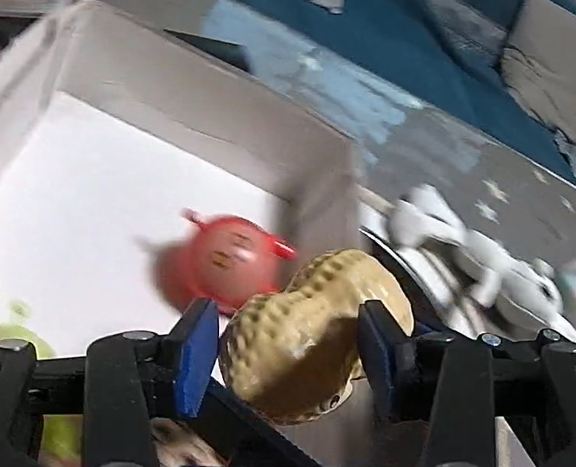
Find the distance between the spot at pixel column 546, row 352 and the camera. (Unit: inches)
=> 3.7
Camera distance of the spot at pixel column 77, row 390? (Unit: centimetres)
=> 9.4
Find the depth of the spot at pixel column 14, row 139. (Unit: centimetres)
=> 28.7
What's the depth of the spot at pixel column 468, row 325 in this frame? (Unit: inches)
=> 17.1
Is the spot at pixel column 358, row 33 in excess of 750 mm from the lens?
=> Yes
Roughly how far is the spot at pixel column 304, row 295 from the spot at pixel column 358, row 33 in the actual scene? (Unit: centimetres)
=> 141.1
